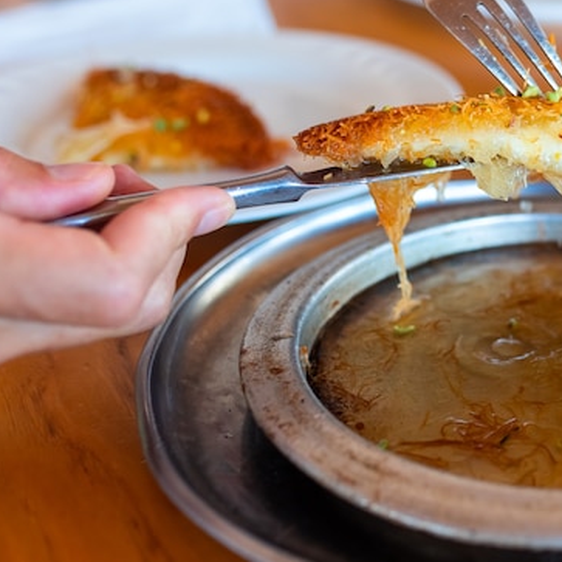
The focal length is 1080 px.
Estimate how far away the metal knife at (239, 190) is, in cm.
28.6
